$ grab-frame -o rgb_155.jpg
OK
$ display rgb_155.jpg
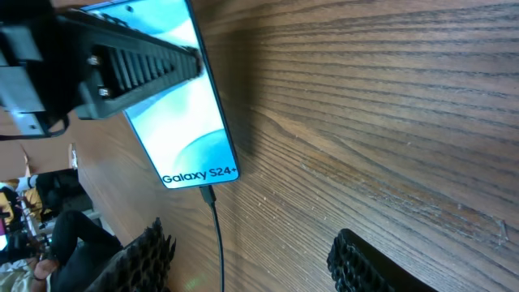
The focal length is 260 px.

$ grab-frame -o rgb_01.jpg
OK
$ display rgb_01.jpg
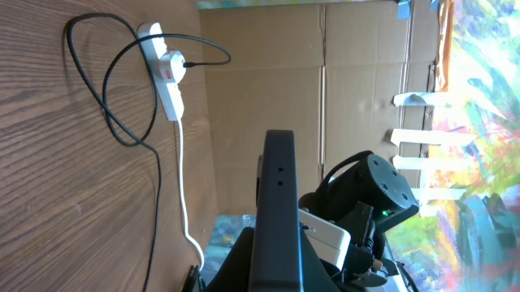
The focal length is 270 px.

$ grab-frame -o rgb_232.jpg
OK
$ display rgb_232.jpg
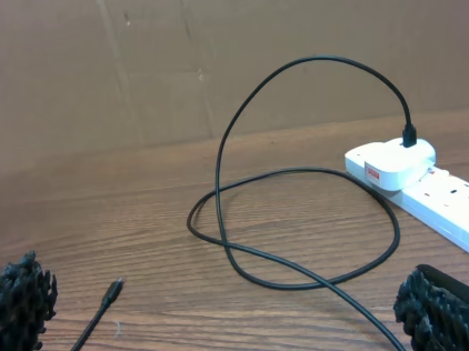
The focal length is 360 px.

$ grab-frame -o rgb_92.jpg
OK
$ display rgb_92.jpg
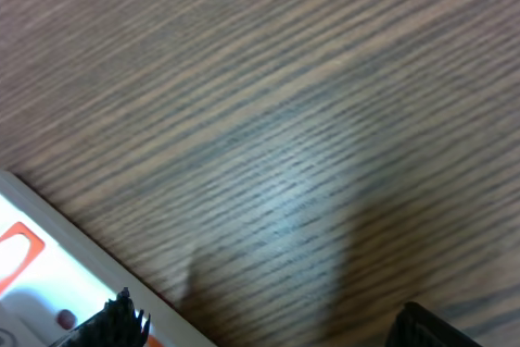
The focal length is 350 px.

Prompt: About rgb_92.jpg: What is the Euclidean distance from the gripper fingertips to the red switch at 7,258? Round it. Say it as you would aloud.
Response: nine centimetres

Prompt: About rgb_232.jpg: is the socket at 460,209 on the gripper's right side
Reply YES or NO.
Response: YES

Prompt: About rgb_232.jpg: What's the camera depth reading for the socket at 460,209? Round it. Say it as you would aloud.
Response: thirty-three centimetres

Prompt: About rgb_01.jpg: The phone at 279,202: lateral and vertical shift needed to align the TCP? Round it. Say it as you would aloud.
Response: one centimetre to the right and two centimetres up

